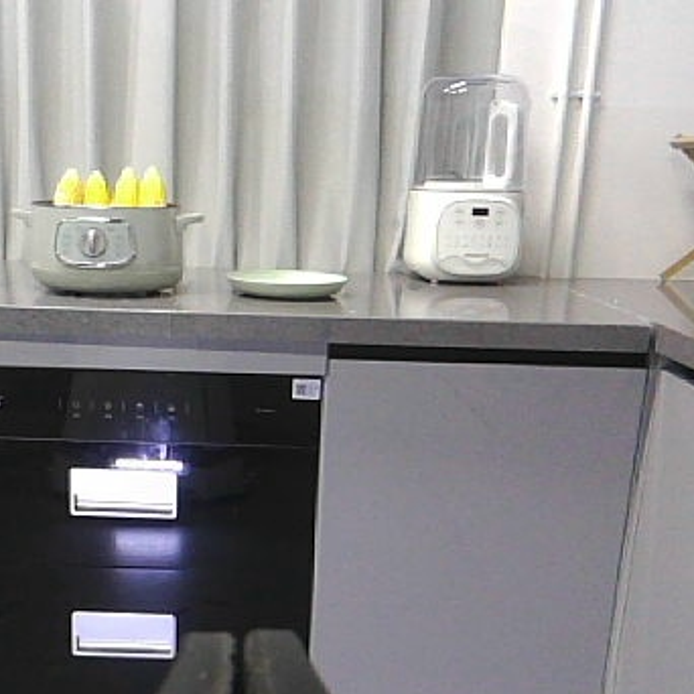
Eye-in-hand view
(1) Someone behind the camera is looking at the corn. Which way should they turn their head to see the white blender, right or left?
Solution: right
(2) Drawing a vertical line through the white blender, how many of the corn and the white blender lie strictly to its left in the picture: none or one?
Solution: one
